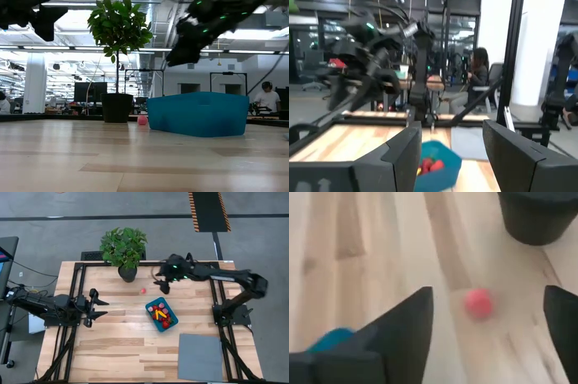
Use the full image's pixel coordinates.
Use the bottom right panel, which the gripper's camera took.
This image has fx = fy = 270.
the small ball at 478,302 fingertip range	18.8 centimetres
